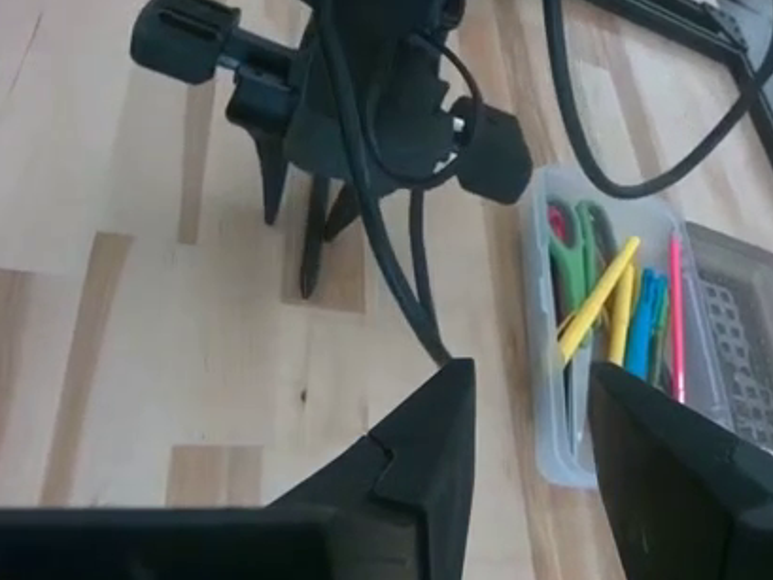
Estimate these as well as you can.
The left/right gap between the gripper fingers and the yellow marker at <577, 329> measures 0.049m to the right.
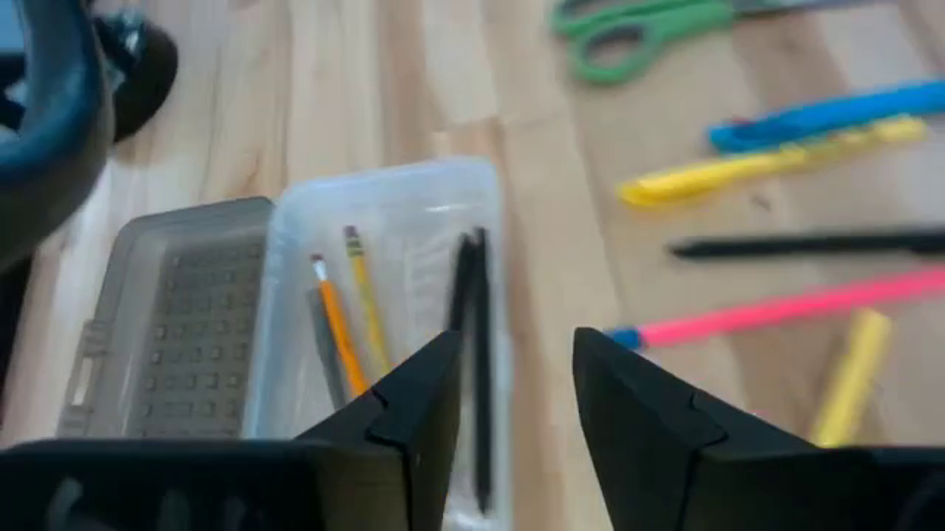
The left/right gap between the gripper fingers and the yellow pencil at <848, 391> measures 0.143m to the right.
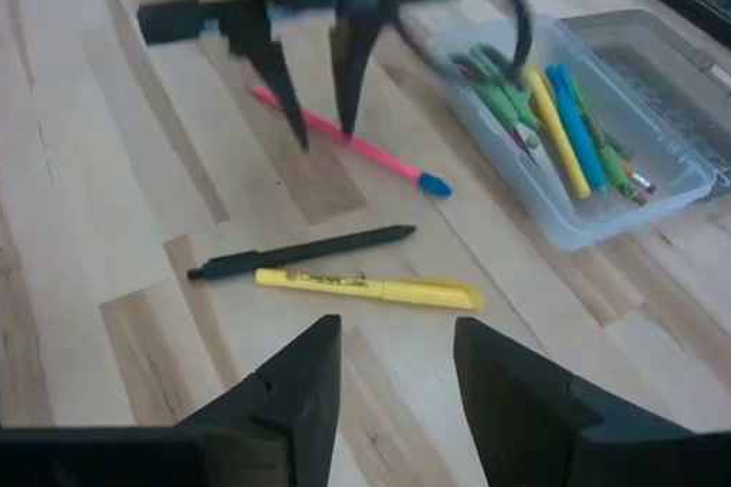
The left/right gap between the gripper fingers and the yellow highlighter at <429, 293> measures 0.032m to the right.
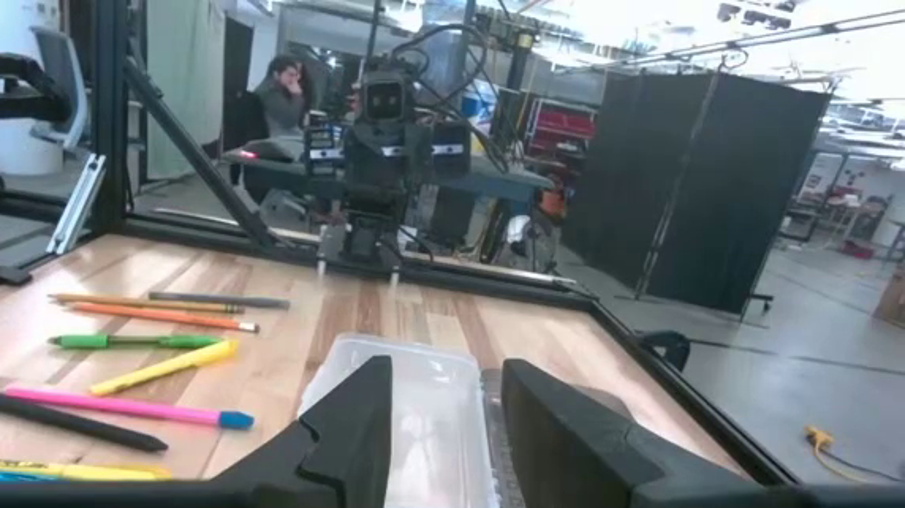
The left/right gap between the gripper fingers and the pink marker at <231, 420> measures 0.134m to the left.
